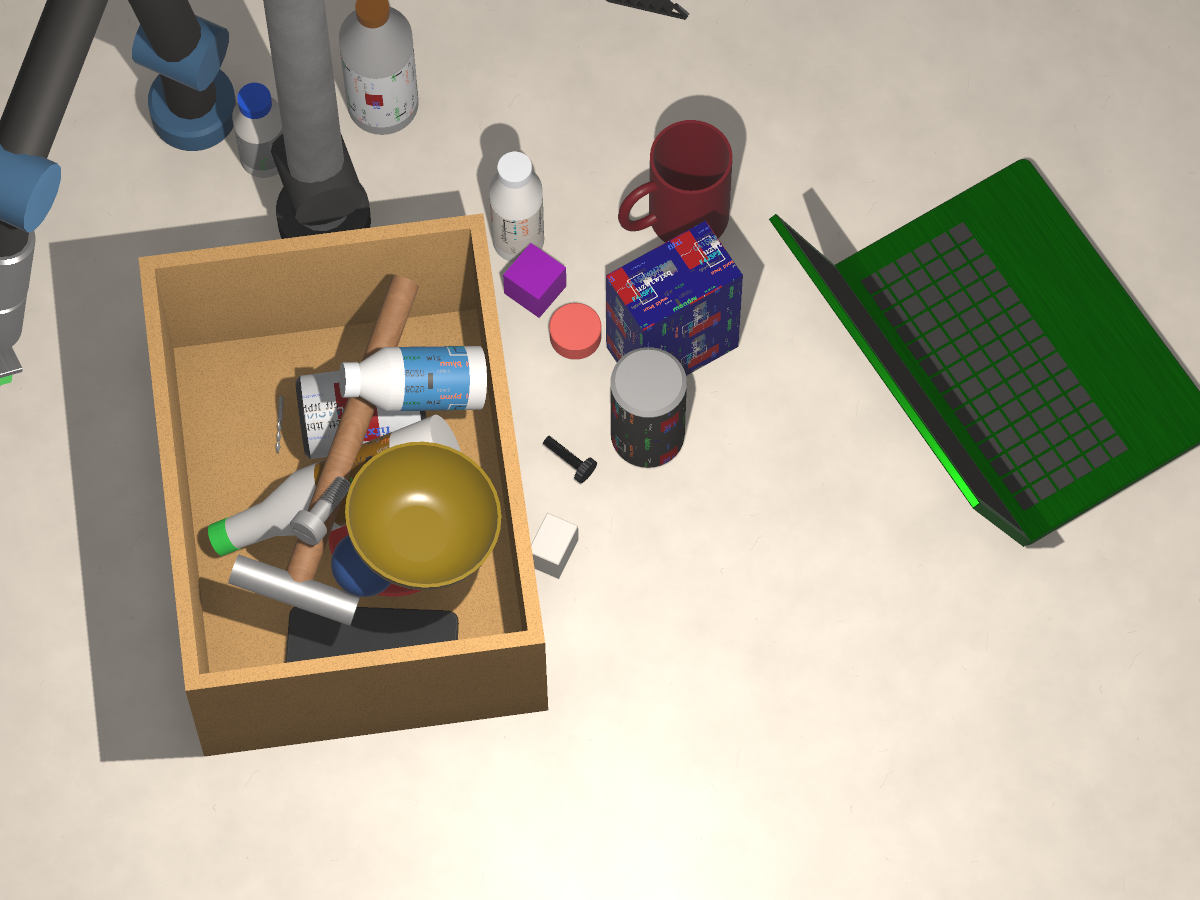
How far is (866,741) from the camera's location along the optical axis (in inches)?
143.23

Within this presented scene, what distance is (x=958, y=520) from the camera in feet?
12.196

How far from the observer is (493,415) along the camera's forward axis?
3693mm

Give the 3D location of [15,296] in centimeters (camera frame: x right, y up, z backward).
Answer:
(-48.3, 12.7, -348.1)

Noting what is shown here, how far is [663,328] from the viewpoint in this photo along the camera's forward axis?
3645mm

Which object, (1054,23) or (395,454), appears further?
(1054,23)

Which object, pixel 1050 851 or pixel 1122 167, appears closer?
pixel 1050 851

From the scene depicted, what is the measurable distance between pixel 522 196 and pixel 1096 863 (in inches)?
30.18

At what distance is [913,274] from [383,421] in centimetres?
50.3

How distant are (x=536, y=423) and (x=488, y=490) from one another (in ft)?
0.666

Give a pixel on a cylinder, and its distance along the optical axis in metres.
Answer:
(575,331), 3.765 metres

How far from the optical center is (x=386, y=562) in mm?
3563

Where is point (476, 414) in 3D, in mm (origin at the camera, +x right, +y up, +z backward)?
(-110, 32, -3755)

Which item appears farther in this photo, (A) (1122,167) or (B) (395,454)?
(A) (1122,167)

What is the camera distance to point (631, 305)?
3.631 m

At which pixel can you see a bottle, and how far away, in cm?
[256,129], 377.0 cm

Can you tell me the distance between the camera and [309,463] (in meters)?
3.738

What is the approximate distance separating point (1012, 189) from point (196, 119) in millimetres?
745

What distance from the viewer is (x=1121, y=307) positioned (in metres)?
3.784
